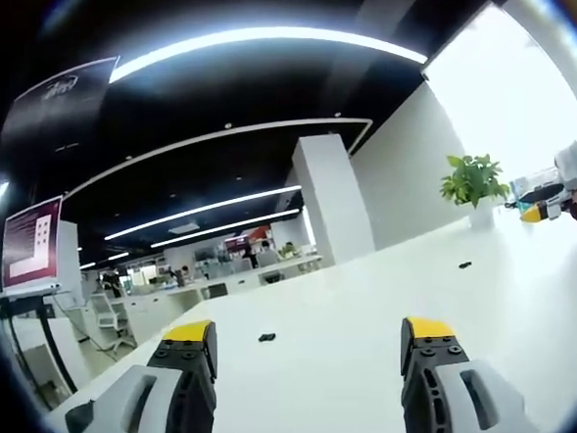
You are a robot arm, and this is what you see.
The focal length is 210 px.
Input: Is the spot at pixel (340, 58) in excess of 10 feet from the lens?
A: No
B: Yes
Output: A
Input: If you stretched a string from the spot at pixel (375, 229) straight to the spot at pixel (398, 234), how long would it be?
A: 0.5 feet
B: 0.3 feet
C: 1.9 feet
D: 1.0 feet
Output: C
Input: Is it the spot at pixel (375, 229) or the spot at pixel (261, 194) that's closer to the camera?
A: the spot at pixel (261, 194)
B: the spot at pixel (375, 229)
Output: B
